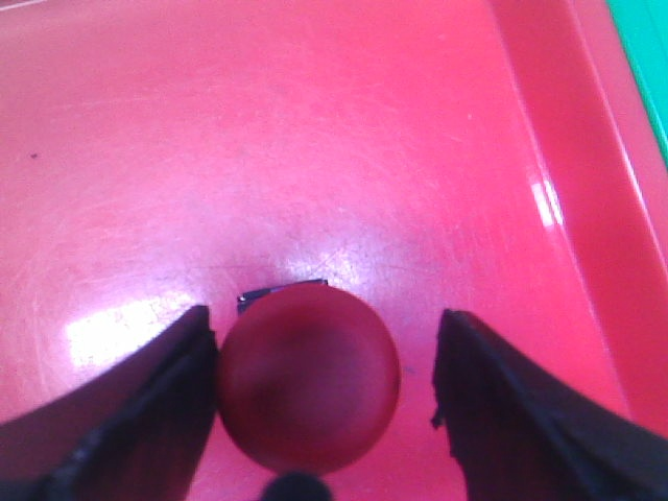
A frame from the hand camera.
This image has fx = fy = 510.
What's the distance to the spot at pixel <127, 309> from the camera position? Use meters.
0.171 meters
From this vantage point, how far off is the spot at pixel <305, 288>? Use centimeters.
11.5 centimeters
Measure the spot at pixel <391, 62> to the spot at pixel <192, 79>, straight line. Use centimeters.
7.4 centimeters
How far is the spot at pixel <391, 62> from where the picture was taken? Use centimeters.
19.6 centimeters
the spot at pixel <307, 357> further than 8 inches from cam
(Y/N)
N
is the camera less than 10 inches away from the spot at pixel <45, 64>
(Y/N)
Y
